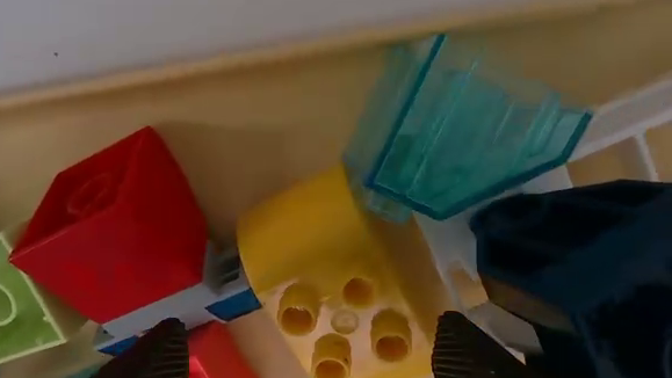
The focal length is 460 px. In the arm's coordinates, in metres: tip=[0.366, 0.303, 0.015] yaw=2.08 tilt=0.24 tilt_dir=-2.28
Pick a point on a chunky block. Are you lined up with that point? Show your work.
Chunky block: at (120, 235)
Going straight down, the gripper lands at: (317, 306)
Gap right in the image ~ -0.043 m
Gap up in the image ~ 0.019 m
Image right, in the arm's axes = (cos(yaw), sin(yaw)) = (cos(2.08), sin(2.08)) = (-0.487, 0.873)
Image up, in the arm's axes = (-sin(yaw), cos(yaw)) = (-0.873, -0.487)
Move = gap right * image right + gap up * image up = -0.043 * (-0.487, 0.873) + 0.019 * (-0.873, -0.487) = (0.004, -0.047) m
Target = tip + move = (0.366, 0.303) + (0.004, -0.047) = (0.370, 0.256) m
Distance to move = sqrt(0.004**2 + (-0.047)**2) = 0.047 m
Lined up (within 0.02 m)? 0.047 >= 0.02, so no
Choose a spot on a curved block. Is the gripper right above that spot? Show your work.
Curved block: at (300, 230)
Going straight down, the gripper lands at: (317, 306)
Gap right in the image ~ -0.004 m
Gap up in the image ~ 0.017 m
Image right, in the arm's axes = (cos(yaw), sin(yaw)) = (cos(2.08), sin(2.08)) = (-0.487, 0.873)
Image up, in the arm's axes = (-sin(yaw), cos(yaw)) = (-0.873, -0.487)
Move = gap right * image right + gap up * image up = -0.004 * (-0.487, 0.873) + 0.017 * (-0.873, -0.487) = (-0.013, -0.012) m
Target = tip + move = (0.366, 0.303) + (-0.013, -0.012) = (0.353, 0.291) m
Distance to move = sqrt((-0.013)**2 + (-0.012)**2) = 0.018 m
Lined up (within 0.02 m)? 0.018 < 0.02, so yes
